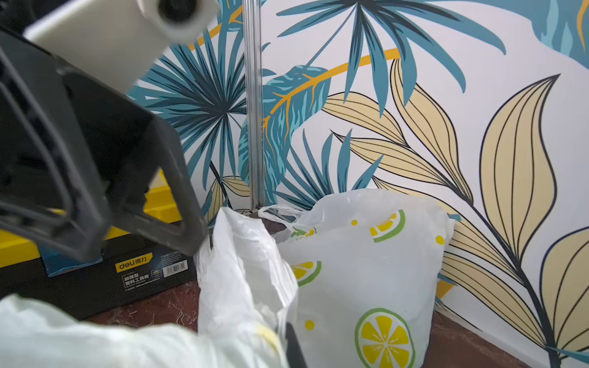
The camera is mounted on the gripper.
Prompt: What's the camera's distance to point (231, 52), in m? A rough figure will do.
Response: About 0.68 m.

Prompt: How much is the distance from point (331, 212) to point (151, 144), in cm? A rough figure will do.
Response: About 44 cm.

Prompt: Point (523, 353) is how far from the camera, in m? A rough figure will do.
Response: About 0.42 m.

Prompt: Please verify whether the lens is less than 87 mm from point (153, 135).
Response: No.

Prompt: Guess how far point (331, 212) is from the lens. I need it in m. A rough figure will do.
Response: About 0.56 m.

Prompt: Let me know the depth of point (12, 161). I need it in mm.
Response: About 99 mm.

